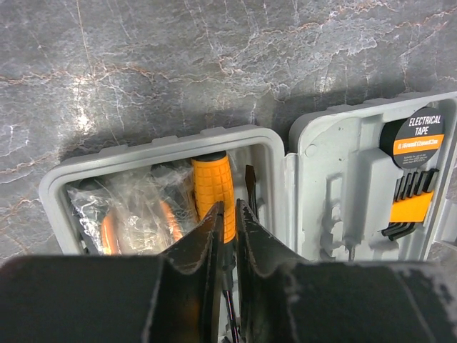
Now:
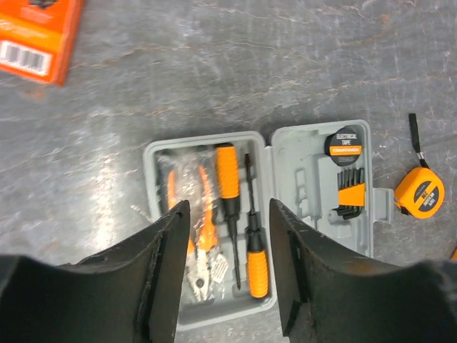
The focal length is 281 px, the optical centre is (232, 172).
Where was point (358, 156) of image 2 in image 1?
[434, 151]
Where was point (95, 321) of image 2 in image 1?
on the gripper
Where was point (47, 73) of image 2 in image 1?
out of view
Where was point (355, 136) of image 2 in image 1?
[438, 120]
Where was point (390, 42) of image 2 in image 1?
out of view
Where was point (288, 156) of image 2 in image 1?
[320, 156]
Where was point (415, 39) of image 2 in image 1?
out of view
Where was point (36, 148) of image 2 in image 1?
out of view
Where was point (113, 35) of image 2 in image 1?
out of view
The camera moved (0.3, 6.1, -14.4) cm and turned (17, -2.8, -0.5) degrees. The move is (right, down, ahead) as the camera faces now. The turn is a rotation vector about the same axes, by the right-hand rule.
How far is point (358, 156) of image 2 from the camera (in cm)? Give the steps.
In image 1: (434, 151)
Lens distortion: small
With the camera's turn undone = (434, 151) rotated by (-17, 2.8, 0.5) degrees = (461, 238)
Shift in x = 461 - 358 = 103 px
Pixels from centre = 461 - 232 = 229 px
Depth = (focal length · move right - pixels from centre · move ahead) / shift = (281 · 0.3 - 229 · (-14.4)) / 103 = (84.3 - (-3297.6)) / 103 = 3381.9 / 103 = 32.8 cm
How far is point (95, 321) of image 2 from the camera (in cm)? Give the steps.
In image 1: it moves with the camera, so can't triangulate
Depth ≈ 5.3 cm
